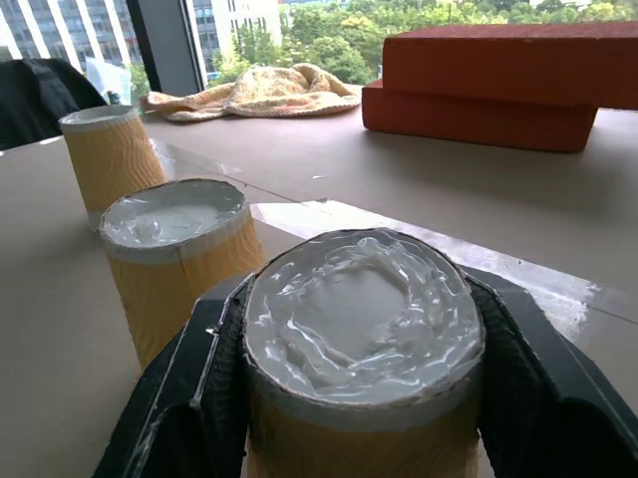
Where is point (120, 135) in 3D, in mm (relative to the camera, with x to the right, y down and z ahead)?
(-138, -74, 279)

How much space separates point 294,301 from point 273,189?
0.908ft

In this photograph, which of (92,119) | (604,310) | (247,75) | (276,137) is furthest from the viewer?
(247,75)

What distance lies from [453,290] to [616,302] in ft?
0.569

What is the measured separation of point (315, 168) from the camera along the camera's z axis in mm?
382

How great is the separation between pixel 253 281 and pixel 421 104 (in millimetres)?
383

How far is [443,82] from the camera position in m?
0.390

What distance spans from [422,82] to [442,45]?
39mm

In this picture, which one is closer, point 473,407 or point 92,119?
point 473,407

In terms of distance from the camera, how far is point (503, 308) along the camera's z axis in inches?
2.78

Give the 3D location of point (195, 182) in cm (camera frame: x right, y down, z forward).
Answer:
(-5.0, -2.4, 16.8)

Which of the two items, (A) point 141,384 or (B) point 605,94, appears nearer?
(A) point 141,384

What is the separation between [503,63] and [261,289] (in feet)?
1.189

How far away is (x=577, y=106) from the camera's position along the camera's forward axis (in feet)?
1.109

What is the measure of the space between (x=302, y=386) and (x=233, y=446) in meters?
0.018

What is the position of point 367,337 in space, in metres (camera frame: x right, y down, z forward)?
(0.010, 0.018, 0.074)

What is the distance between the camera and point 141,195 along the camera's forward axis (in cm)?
15.8

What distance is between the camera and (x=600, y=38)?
30.6cm

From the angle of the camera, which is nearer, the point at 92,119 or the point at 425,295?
the point at 425,295

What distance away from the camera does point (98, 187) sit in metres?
0.287

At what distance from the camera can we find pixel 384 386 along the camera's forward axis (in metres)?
0.064

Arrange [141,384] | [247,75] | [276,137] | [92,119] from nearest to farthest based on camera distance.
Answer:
[141,384]
[92,119]
[276,137]
[247,75]

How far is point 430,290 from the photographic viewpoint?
0.264ft
